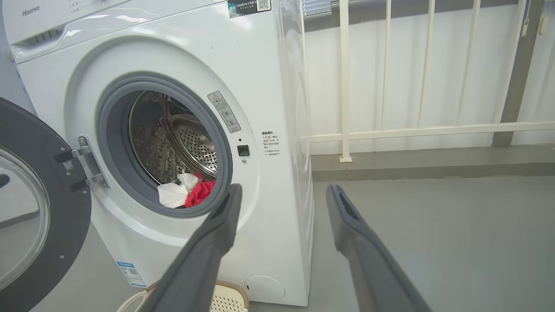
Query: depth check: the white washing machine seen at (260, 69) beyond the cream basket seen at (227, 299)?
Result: No.
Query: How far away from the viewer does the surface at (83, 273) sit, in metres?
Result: It's about 0.739 metres away.
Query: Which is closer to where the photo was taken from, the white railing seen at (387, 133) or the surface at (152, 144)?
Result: The surface at (152, 144) sits closer.
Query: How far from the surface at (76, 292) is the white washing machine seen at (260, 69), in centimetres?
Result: My estimate is 93.2 centimetres.
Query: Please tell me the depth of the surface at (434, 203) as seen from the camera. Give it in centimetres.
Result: 85.3 centimetres.
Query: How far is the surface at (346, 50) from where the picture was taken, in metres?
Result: The surface at (346, 50) sits about 0.896 metres away.
